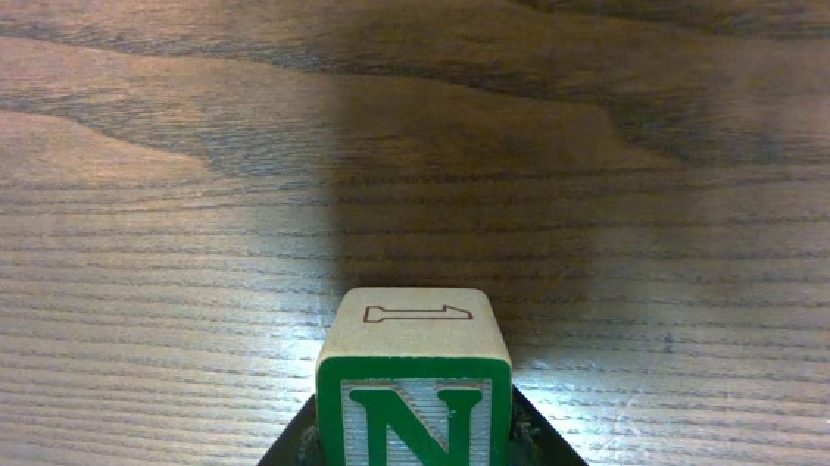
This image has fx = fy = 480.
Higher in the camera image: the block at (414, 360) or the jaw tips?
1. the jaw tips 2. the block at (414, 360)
2
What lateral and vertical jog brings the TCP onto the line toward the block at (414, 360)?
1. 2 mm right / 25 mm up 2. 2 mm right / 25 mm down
1
